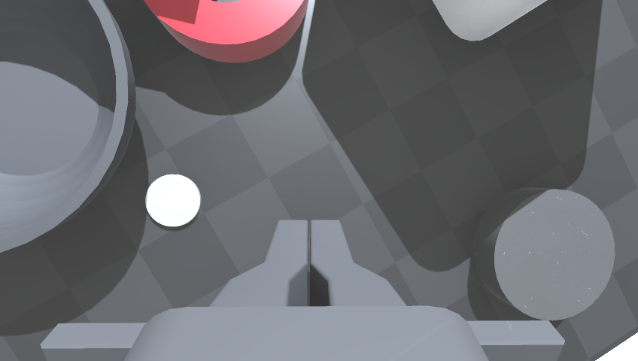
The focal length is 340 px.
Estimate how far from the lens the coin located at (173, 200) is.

12.3cm

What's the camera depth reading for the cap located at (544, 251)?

12.8cm

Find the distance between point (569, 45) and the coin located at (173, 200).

17.0cm

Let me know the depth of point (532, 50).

14.0cm

